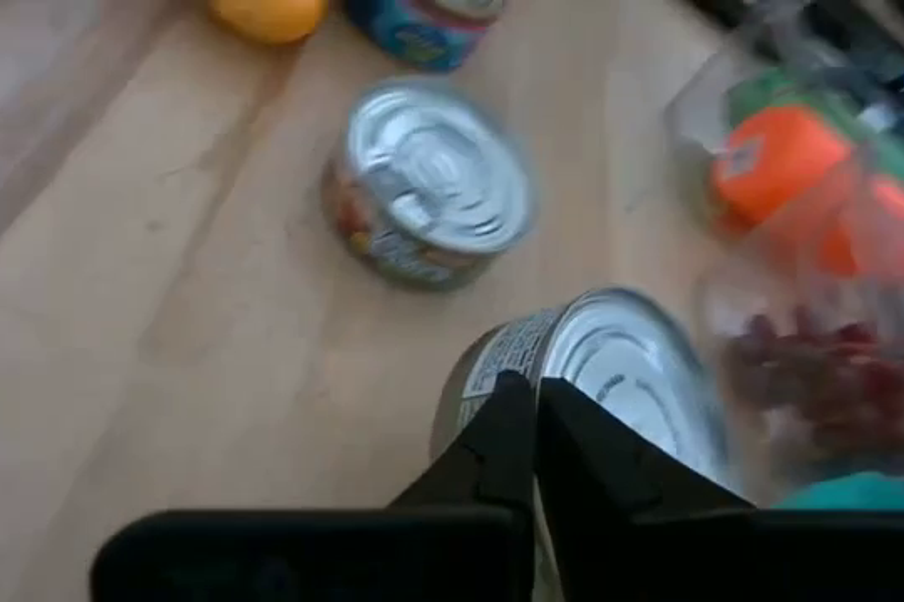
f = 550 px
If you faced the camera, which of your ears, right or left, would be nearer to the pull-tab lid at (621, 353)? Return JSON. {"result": "left"}
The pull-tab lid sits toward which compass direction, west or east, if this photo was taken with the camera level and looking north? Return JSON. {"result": "east"}
